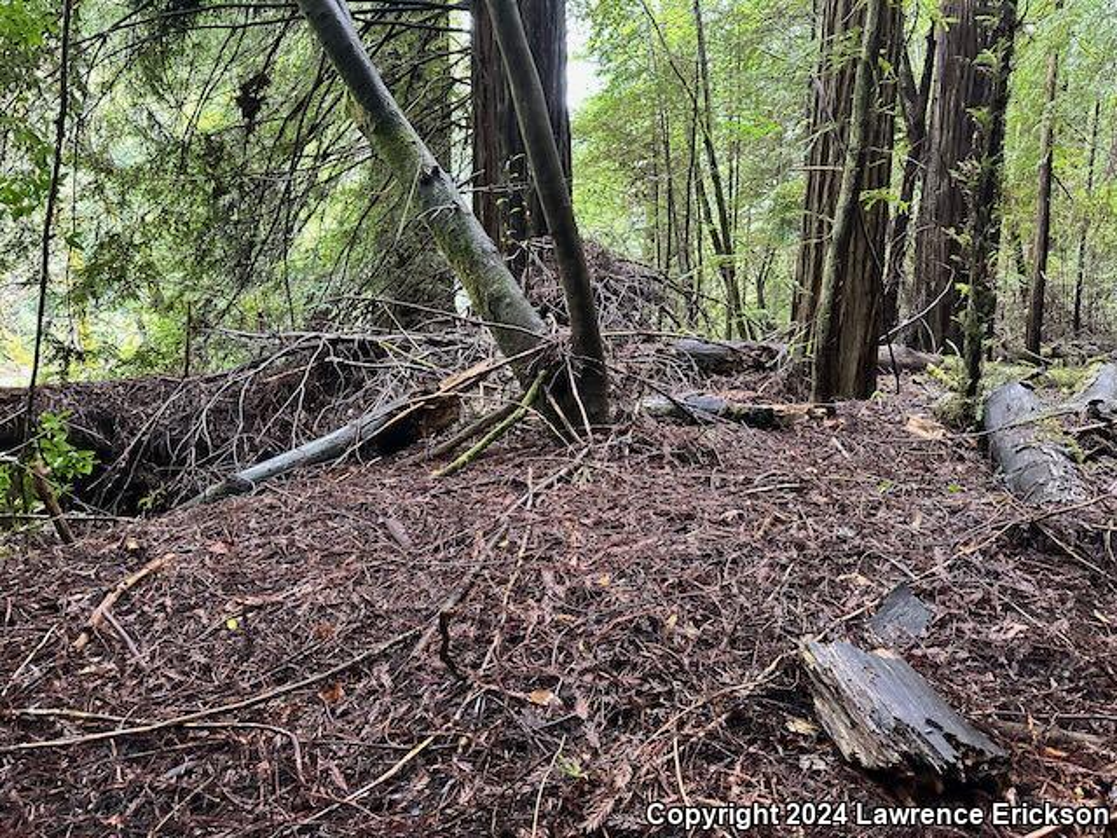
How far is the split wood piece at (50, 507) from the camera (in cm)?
291.6
